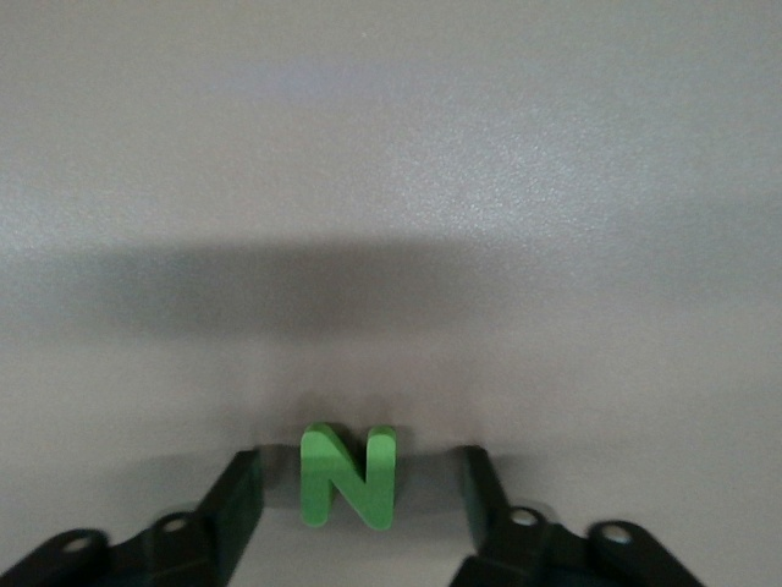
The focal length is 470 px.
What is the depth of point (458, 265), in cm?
14.3
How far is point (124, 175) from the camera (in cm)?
14.1
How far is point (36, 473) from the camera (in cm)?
15.3
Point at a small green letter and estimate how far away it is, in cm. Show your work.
Pixel: (330, 470)
Endpoints: (301, 474), (393, 478)
Span in pixels = sqrt((393 - 301)^2 + (478 - 474)^2) = 92 px
Physical span: about 2.9 cm
Distance = focal length * physical span / span in pixels = 470 * 2.9 / 92 = 14.8 cm
